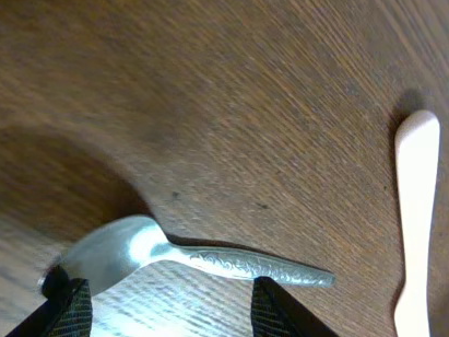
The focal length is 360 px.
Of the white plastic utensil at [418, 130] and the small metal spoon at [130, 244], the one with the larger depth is the white plastic utensil.
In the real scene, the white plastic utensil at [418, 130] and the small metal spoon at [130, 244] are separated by 12 centimetres, point to point.
